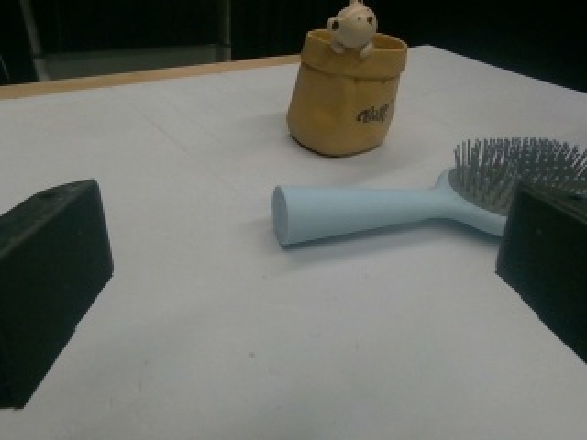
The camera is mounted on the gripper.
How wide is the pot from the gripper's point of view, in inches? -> Close to 2.9 in.
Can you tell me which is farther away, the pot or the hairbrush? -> The pot, it's more distant.
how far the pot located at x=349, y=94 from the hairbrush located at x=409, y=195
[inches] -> Just about 3.6 in.
